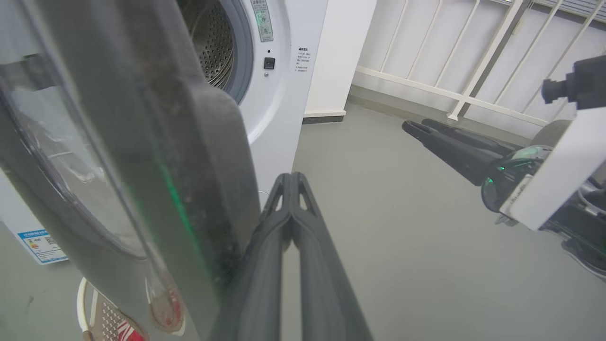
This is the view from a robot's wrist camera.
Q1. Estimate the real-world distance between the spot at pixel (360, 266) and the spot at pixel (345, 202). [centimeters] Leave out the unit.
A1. 25.7

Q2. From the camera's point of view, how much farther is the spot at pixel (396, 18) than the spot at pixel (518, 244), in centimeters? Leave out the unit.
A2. 70.9

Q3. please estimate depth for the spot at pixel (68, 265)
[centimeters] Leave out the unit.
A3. 52.8

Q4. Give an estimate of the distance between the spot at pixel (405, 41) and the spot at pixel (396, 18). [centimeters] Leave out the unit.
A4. 16.8

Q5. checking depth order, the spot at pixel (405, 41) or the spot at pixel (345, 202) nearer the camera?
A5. spot at pixel (345, 202)

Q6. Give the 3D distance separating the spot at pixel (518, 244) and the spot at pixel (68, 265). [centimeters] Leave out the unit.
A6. 143.4

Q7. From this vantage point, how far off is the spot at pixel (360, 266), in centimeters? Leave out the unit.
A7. 67.7

